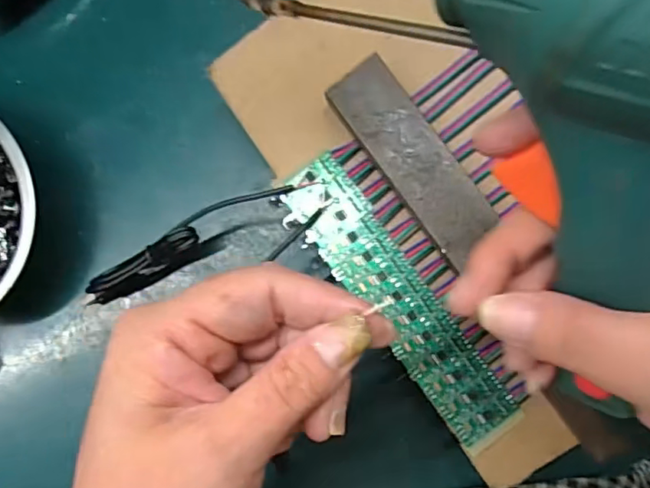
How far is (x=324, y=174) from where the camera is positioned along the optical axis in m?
0.280

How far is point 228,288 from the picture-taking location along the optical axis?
0.540ft

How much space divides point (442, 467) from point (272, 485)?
3.80 inches

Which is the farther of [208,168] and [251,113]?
[208,168]

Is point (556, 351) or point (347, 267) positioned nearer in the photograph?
point (556, 351)

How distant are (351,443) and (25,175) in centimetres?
22.8

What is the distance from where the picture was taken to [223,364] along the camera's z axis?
0.170 m

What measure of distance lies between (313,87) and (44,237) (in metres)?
0.187

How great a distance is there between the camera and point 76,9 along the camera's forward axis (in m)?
0.346

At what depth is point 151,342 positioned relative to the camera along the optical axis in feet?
0.511

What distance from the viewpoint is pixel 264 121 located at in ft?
0.941

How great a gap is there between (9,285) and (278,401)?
0.210 metres

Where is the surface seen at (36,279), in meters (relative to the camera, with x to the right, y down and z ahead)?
(-0.175, 0.023, 0.336)

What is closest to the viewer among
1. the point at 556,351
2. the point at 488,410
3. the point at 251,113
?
the point at 556,351

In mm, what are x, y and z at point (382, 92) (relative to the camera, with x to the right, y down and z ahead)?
(26, -67, 264)

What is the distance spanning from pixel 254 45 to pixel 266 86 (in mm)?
20

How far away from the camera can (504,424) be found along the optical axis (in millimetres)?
254

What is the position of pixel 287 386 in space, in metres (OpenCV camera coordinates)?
(-0.011, 0.042, 0.156)

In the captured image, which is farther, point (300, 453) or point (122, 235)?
point (122, 235)

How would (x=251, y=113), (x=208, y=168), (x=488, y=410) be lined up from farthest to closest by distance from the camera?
(x=208, y=168), (x=251, y=113), (x=488, y=410)

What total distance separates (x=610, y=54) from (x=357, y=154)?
0.553ft

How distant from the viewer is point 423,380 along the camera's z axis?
0.259 metres

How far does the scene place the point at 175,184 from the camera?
337mm
